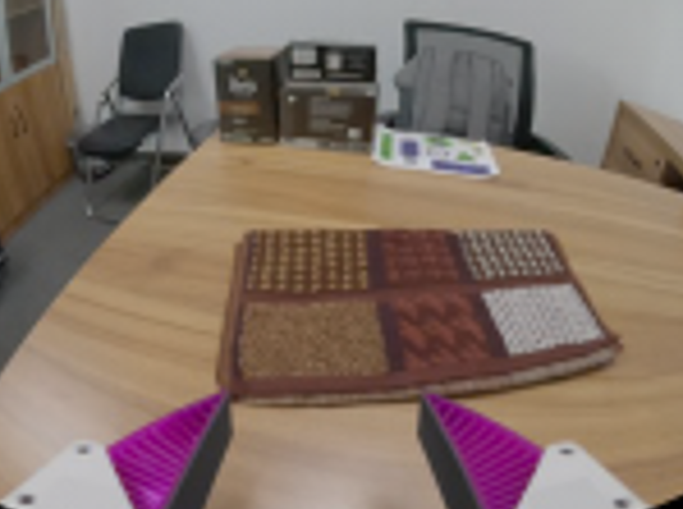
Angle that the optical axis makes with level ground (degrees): 40
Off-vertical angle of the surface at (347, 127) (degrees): 4
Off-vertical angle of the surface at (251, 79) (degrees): 1
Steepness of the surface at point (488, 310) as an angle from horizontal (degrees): 2
